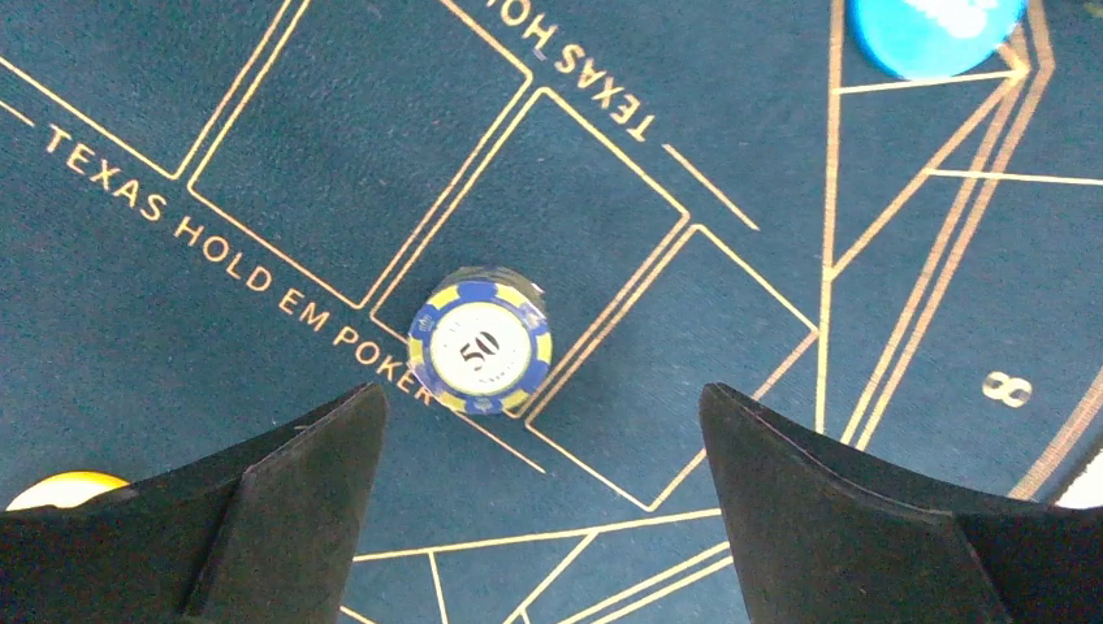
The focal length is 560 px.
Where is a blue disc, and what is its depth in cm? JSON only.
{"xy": [929, 39], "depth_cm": 16.1}
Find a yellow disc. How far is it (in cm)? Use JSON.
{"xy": [63, 490], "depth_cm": 18.1}
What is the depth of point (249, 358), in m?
0.178
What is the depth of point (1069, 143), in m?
0.179
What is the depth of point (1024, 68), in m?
0.171
